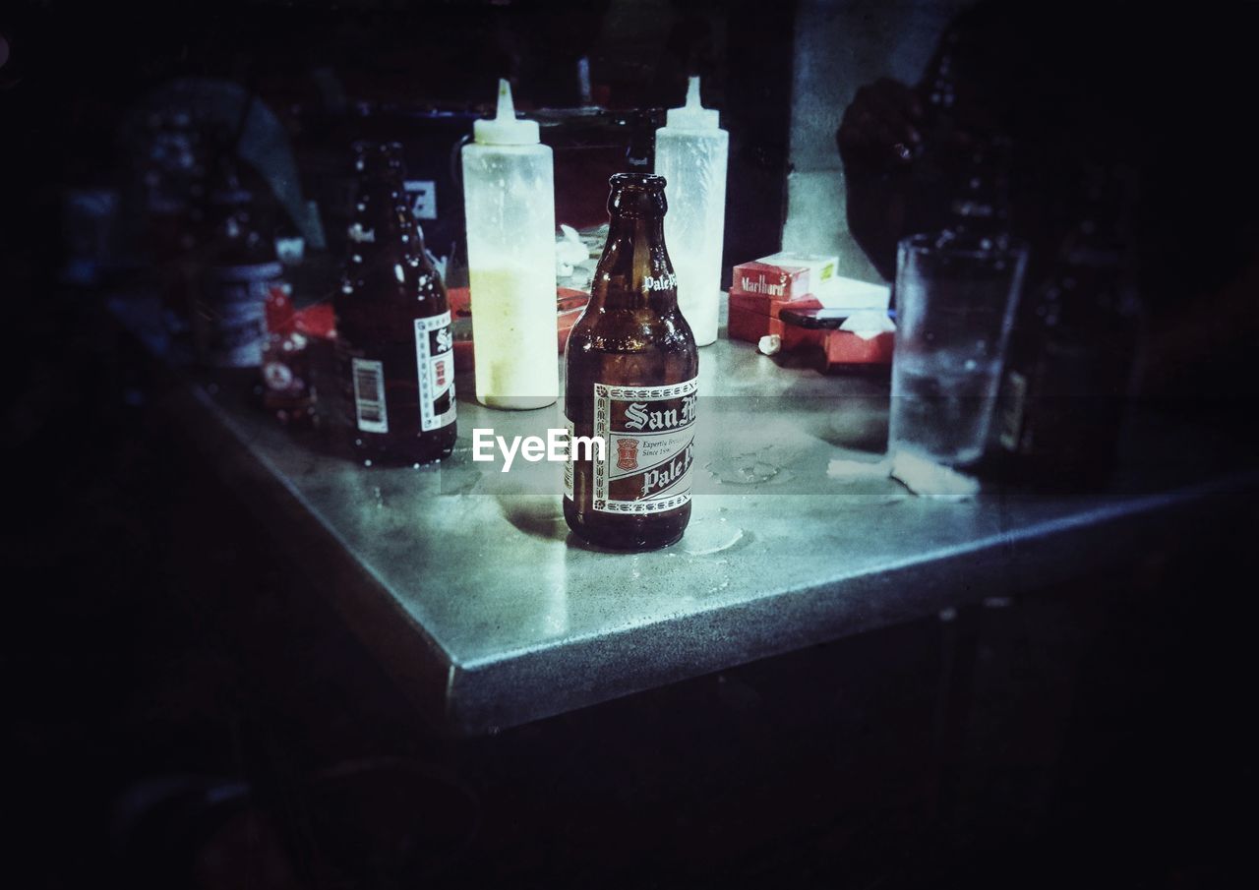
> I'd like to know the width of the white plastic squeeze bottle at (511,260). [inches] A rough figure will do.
2 inches
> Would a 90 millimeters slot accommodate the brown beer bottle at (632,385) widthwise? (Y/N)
Y
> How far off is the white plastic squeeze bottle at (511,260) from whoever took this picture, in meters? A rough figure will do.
0.69 meters
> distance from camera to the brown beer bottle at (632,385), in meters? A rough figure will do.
0.54 meters
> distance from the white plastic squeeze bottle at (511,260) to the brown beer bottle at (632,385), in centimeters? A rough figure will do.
20 centimeters
